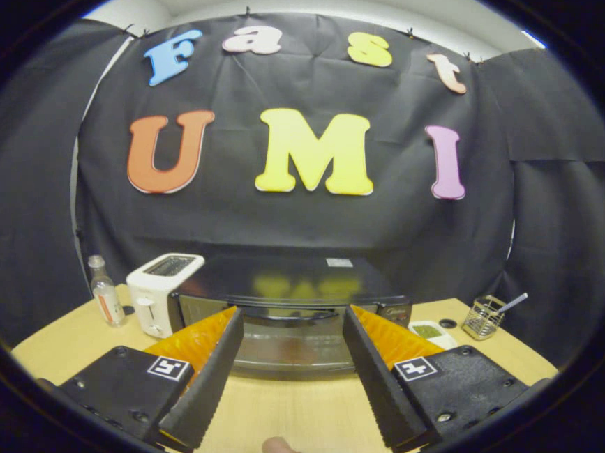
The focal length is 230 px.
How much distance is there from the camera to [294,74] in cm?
58.9

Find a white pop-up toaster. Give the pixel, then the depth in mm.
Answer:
[159,293], 314 mm

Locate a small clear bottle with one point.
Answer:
[105, 293]

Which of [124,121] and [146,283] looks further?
[124,121]

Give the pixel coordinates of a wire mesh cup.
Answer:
(482, 317)

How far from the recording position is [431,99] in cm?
60.5

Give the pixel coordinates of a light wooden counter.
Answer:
[290,415]

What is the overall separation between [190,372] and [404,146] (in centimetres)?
77.6

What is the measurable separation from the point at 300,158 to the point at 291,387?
0.64m

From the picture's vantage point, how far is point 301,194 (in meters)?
0.63

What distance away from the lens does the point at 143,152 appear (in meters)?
0.56

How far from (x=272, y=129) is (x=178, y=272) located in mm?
521

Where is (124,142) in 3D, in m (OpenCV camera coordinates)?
(-0.627, -0.339, 0.544)

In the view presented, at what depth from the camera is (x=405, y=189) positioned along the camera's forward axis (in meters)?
0.64

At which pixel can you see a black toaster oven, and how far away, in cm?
[290, 296], 27.5 cm

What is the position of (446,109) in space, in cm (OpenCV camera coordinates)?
(56.4, -51.6, 60.7)

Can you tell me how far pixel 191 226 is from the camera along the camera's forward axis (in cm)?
60.0

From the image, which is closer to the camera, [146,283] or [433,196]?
[146,283]

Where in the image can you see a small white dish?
(428, 331)

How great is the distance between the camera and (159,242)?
587mm

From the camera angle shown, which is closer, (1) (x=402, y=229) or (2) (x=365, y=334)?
(2) (x=365, y=334)

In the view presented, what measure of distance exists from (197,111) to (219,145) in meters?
0.17

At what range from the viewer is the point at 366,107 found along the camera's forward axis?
0.62m
